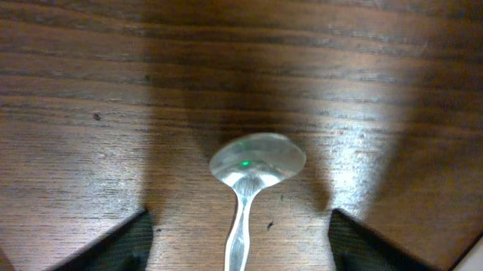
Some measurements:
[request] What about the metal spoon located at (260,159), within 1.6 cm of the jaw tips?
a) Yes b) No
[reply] b
